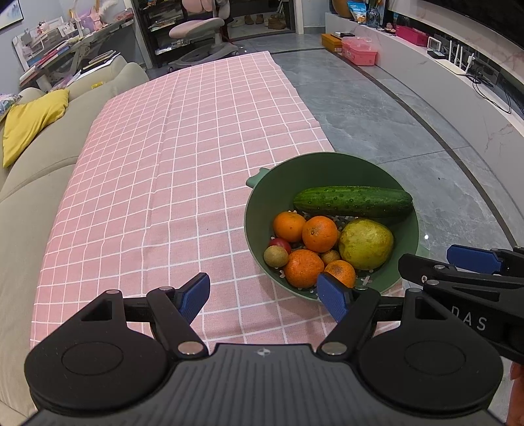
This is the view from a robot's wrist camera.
### Which way does the cucumber need to move, left or right, to be horizontally centred in the photo?
left

### Would a 5 centimetres gap between the fingers be too small for the cucumber? Return a boolean.
false

### Compared to the cucumber, does the red tomato at (277,242) lie to the left or the right in this wrist-camera image?
left

### Look at the green bowl at (275,187): is the cucumber to its left or its right in the photo?
right

### Picture-wise, does getting the orange at (304,265) to the green bowl at (275,187) require moving it down or up?
up

